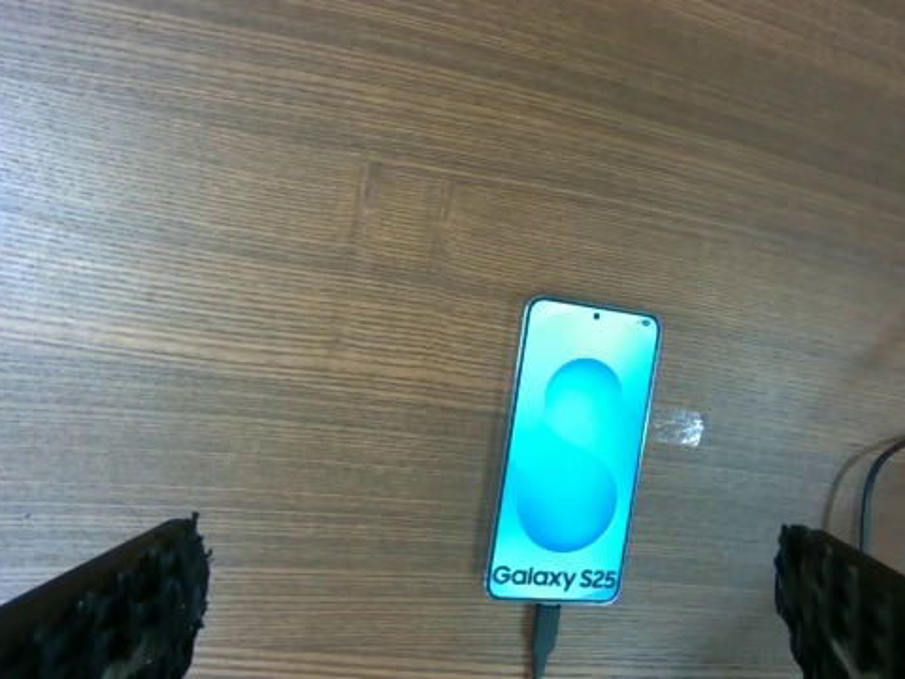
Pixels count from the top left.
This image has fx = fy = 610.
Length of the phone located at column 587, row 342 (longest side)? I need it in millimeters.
145 mm
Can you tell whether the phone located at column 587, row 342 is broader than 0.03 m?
yep
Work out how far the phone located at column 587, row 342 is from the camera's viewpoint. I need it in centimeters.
29.4 cm
